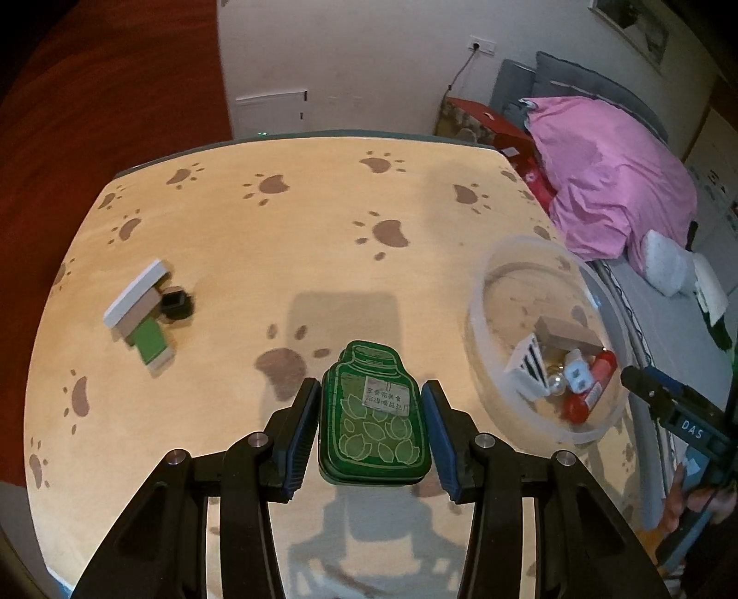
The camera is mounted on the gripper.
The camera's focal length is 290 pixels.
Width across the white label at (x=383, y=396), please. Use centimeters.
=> I'd say 1.2 cm.
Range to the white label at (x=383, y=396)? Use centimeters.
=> About 10.8 cm from the camera.
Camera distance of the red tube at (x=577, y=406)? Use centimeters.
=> Its depth is about 19.7 cm.
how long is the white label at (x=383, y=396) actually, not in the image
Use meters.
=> Probably 0.019 m.
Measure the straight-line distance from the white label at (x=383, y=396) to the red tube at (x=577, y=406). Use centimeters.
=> Estimated: 21.0 cm.
